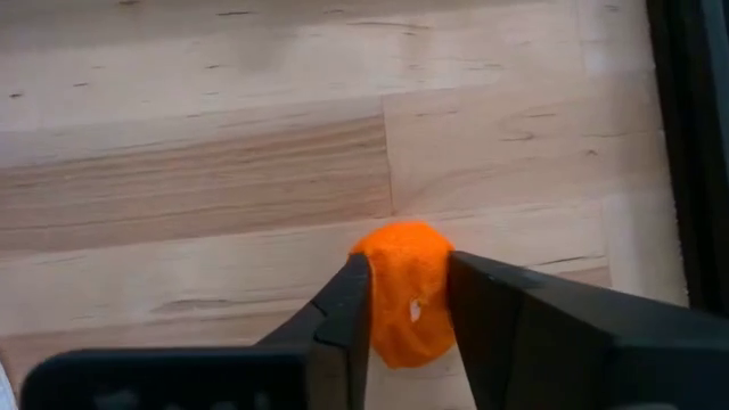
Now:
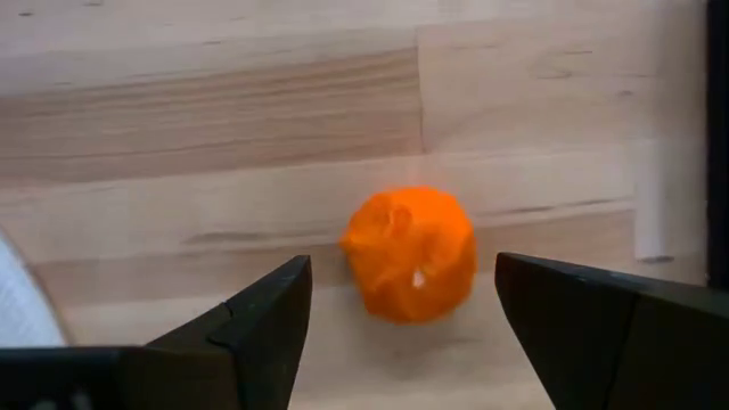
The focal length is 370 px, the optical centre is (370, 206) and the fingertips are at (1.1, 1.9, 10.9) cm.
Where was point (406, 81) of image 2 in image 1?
[374, 146]
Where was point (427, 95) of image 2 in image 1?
[395, 159]
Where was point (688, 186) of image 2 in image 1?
[663, 240]
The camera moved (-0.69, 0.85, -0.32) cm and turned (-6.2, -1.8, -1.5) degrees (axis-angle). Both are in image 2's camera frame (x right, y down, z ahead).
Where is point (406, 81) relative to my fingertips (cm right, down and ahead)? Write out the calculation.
Match in image 1: (374, 146)
Lens distortion: small
Without the rotation = (374, 146) rotated by (6.2, 1.8, 1.5) degrees = (388, 104)
Disparity in y = 104 - 81 = 23 px
Pixels from centre = 104 - 206 = -102 px
Depth = (focal length * move down - pixels from centre * move ahead) / disparity = (370 * 0.85 - (-102) * (-0.32)) / 23 = (314.5 - 32.64) / 23 = 281.86 / 23 = 12.3 cm
Right of the camera = (x - centre x) * depth / focal length = (406 - 370) * 12.3 / 370 = 1.2 cm
Down from the camera = (y - centre y) * depth / focal length = (81 - 206) * 12.3 / 370 = -4.2 cm
Offset = (right, down, depth) - fingertips = (1.2, -4.2, 12.3) - (1.1, 1.9, 10.9) = (0.1, -6.1, 1.4) cm
If I closed now, would that point be between the fingertips? no
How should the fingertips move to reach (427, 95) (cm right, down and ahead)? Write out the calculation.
Match in image 1: (395, 159)
Lens distortion: small
Without the rotation = (395, 159) rotated by (6.2, 1.8, 1.5) degrees = (409, 118)
Disparity in y = 118 - 95 = 23 px
Pixels from centre = 118 - 206 = -88 px
Depth = (focal length * move down - pixels from centre * move ahead) / disparity = (370 * 0.85 - (-88) * (-0.32)) / 23 = (314.5 - 28.16) / 23 = 286.34 / 23 = 12.4 cm
Right of the camera = (x - centre x) * depth / focal length = (427 - 370) * 12.4 / 370 = 1.9 cm
Down from the camera = (y - centre y) * depth / focal length = (95 - 206) * 12.4 / 370 = -3.7 cm
Offset = (right, down, depth) - fingertips = (1.9, -3.7, 12.4) - (1.1, 1.9, 10.9) = (0.8, -5.6, 1.5) cm
If I closed now, would that point be between the fingertips? no
